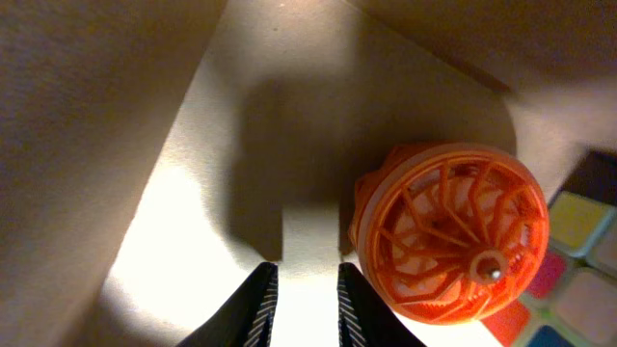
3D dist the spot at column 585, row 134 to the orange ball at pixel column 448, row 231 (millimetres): 58
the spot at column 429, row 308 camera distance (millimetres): 86
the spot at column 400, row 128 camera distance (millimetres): 94
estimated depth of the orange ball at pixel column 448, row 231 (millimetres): 83
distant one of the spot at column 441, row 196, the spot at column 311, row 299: spot at column 311, row 299
